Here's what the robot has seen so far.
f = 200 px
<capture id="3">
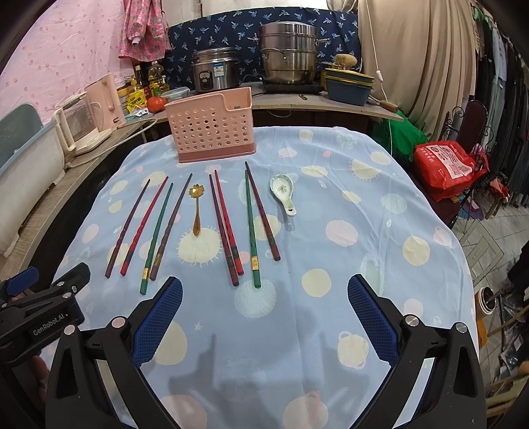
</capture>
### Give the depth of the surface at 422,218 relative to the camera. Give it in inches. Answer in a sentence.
Looking through the camera, the surface at 422,218 is about 10.1 inches away.

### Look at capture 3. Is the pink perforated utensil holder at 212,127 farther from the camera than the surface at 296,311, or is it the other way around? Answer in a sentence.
Out of the pink perforated utensil holder at 212,127 and the surface at 296,311, the one further from the camera is the pink perforated utensil holder at 212,127.

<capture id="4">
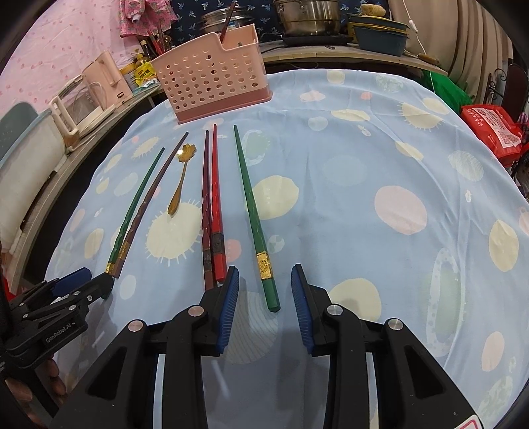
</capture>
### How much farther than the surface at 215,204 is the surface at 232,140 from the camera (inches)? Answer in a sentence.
The surface at 232,140 sits deeper in the scene than the surface at 215,204, by 2.6 inches.

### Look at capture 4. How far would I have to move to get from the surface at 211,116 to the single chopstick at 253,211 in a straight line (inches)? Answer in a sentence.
Measured point to point, the surface at 211,116 and the single chopstick at 253,211 are 9.5 inches apart.

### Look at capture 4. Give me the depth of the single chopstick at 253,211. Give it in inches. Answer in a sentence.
From the lens, the single chopstick at 253,211 is about 6.4 inches away.

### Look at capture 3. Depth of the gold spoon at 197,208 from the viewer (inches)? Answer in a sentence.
The picture puts the gold spoon at 197,208 at a depth of 12.6 inches.

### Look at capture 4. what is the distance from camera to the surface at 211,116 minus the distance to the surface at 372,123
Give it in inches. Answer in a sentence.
Seen from the camera, the surface at 211,116 lies further off than the surface at 372,123 by about 4.5 inches.

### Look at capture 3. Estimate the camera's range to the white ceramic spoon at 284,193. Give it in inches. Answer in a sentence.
The camera is separated from the white ceramic spoon at 284,193 by 12.8 inches.

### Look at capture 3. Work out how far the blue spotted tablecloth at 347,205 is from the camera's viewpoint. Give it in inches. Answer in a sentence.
From the lens, the blue spotted tablecloth at 347,205 is about 11.8 inches away.

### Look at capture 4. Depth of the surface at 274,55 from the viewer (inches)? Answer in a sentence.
The surface at 274,55 appears at a camera distance of 19.0 inches.

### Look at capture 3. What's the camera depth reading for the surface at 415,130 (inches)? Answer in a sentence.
The distance between the lens and the surface at 415,130 is 31.7 inches.

